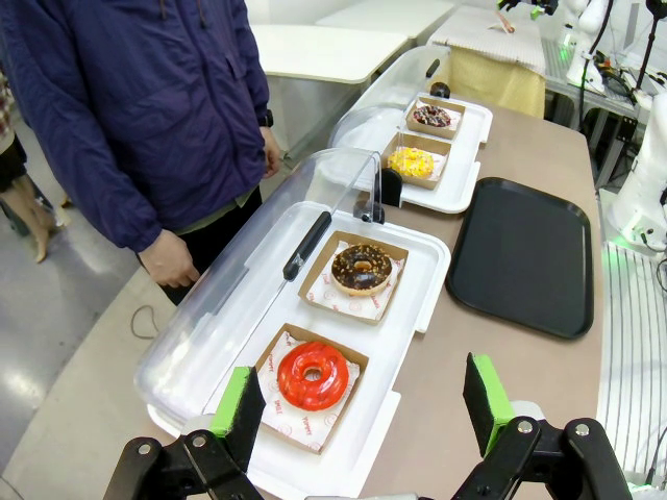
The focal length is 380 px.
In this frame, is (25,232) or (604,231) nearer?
(604,231)

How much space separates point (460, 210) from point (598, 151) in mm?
2114

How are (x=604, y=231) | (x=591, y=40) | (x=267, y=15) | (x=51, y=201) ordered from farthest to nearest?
(x=51, y=201), (x=267, y=15), (x=591, y=40), (x=604, y=231)

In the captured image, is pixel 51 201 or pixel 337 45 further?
pixel 51 201

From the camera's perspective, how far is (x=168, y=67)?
48.8cm

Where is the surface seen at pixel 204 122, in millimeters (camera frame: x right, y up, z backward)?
(-218, 225, -586)

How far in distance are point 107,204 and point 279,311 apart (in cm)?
31.0

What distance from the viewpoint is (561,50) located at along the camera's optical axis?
68.50 inches

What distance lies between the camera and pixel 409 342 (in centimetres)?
50.7

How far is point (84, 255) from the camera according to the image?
1.881m

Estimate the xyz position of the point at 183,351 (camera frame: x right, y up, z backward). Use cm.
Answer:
(-21.5, -13.7, -50.2)

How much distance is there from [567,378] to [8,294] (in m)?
2.678

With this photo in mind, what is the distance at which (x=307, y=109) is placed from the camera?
2.338 m

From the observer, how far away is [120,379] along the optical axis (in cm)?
138.8

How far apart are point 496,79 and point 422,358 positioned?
1.513 metres

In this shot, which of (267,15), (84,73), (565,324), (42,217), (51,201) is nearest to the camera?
(84,73)

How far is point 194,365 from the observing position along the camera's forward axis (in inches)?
20.05

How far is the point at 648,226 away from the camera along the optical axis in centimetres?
73.9

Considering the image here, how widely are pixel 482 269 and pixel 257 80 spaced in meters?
0.573

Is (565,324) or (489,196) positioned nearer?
(565,324)

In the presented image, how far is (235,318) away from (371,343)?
8.25 inches

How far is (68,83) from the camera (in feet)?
1.320

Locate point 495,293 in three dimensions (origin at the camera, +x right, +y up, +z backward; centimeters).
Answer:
(26.2, -6.1, -57.3)
